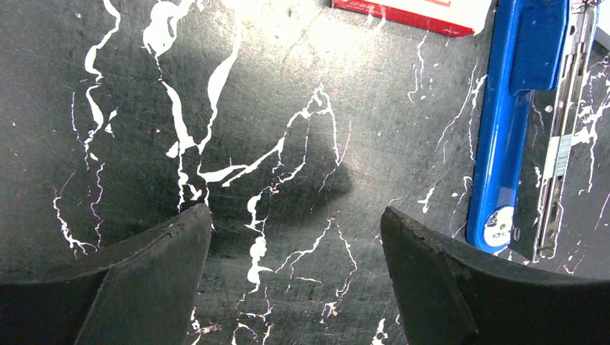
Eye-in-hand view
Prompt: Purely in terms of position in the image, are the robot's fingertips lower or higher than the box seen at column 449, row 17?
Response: lower

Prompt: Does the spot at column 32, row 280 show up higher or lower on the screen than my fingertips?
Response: lower

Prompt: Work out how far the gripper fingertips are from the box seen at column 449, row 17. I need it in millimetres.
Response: 110

